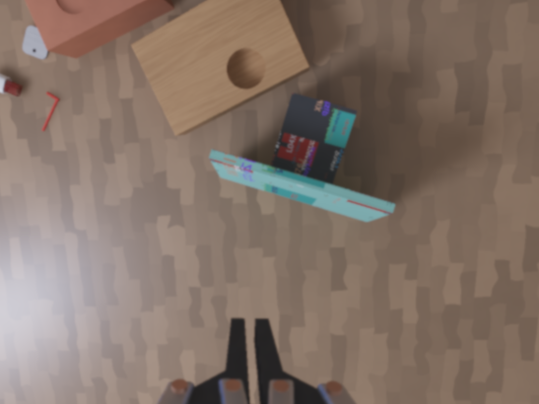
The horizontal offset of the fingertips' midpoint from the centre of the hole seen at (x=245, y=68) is 12.8 centimetres.
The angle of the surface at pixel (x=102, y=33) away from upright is 0°.
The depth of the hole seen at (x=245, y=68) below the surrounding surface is 1.4 centimetres.
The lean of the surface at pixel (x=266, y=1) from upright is 90°.
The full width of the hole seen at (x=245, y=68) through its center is 3.6 centimetres.
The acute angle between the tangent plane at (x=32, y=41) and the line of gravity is 90°.
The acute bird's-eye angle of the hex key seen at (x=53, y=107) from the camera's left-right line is 58°.
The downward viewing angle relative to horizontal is 79°.
